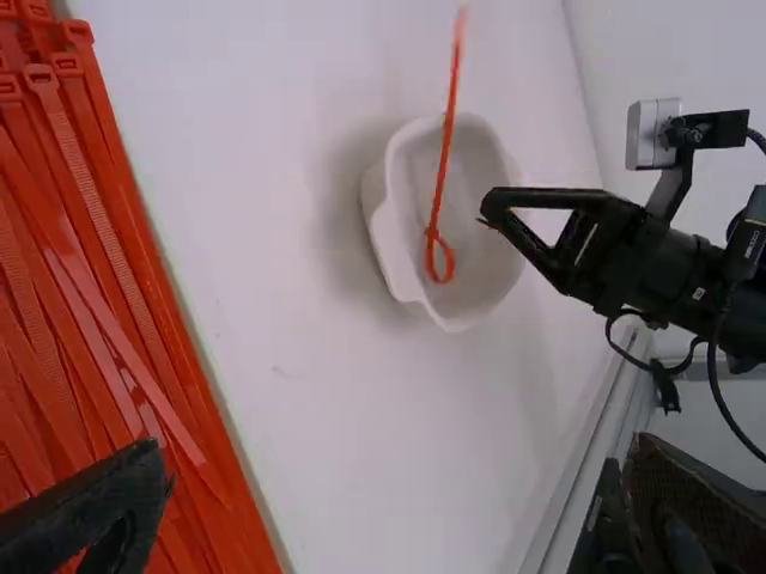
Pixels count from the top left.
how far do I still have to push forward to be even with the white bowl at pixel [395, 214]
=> It's 198 millimeters.
